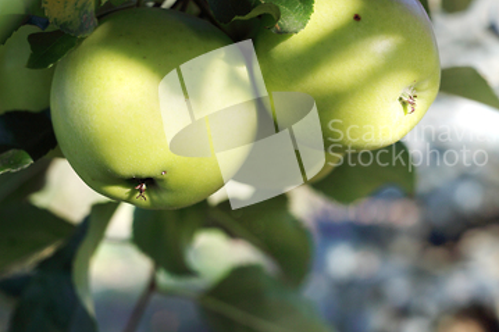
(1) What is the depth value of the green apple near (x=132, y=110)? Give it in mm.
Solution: 224 millimeters.
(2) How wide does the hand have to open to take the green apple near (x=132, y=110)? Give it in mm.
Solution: 77 millimeters.
